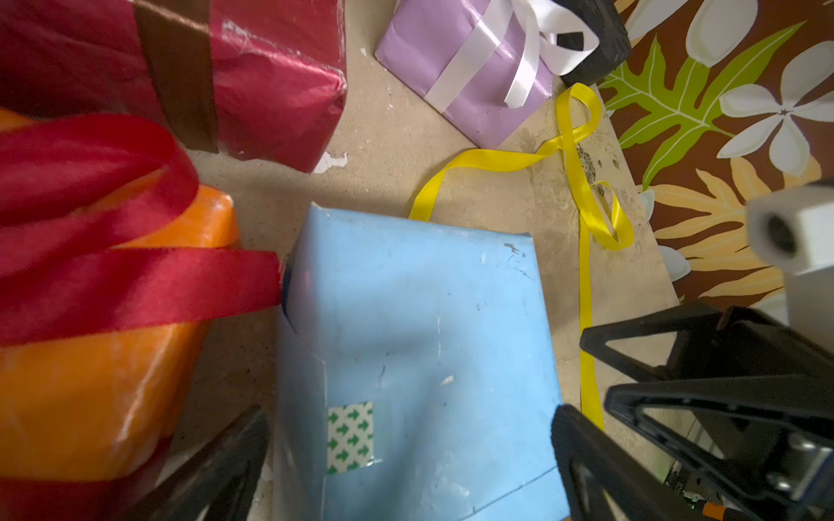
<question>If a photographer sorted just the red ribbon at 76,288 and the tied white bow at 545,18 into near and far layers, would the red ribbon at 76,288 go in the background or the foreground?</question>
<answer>the foreground</answer>
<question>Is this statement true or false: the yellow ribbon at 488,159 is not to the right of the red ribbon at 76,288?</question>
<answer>false</answer>
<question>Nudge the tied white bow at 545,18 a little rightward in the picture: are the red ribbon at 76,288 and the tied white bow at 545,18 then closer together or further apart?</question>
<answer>further apart</answer>
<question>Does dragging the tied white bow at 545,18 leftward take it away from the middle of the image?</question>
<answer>no</answer>
